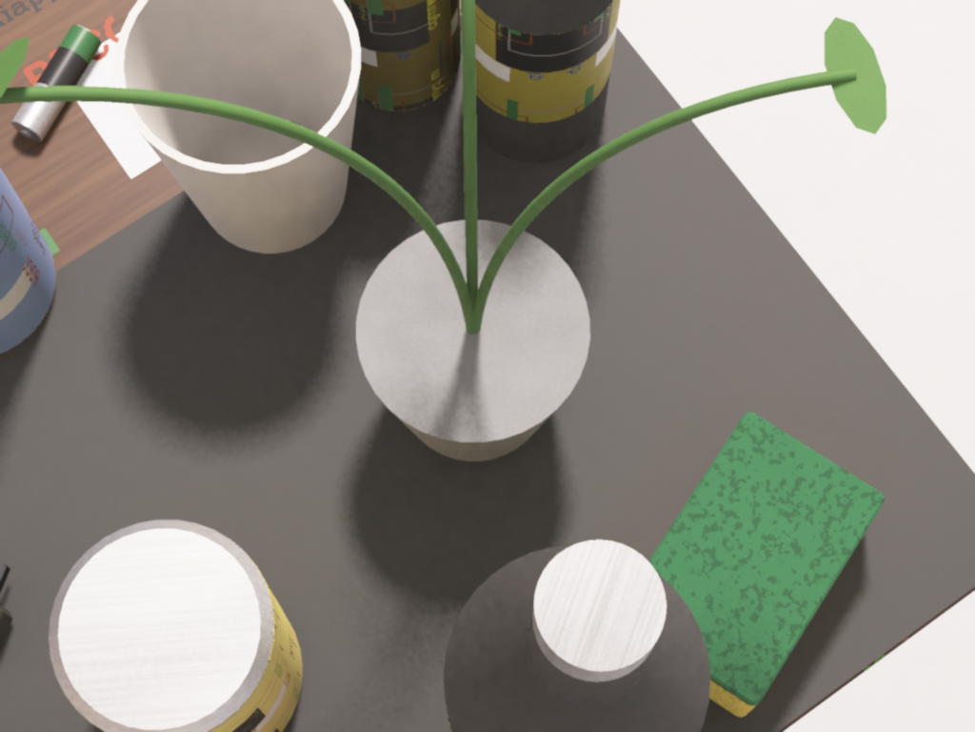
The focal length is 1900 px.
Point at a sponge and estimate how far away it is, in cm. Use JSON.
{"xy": [762, 553], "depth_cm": 69.9}
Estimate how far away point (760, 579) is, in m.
0.696
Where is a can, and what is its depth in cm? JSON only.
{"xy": [173, 635], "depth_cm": 62.0}
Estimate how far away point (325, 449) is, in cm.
75.2
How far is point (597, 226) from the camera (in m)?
0.780
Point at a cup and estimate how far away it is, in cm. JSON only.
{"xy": [259, 73], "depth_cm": 75.9}
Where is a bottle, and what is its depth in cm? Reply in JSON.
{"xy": [576, 648], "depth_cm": 42.7}
